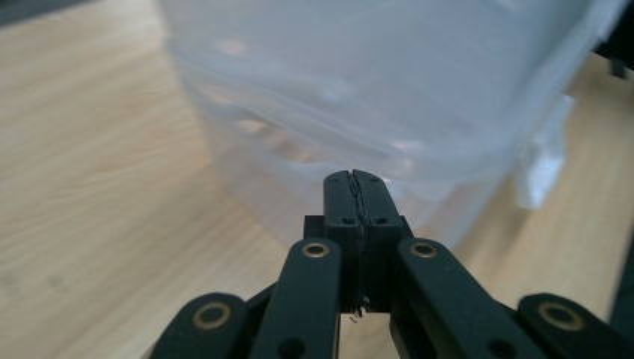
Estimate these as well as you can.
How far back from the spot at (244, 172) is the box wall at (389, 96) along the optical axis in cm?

7.5

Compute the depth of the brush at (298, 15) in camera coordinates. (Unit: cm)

Brush not visible

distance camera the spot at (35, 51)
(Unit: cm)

33.1

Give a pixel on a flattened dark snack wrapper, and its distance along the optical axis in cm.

Not in this picture

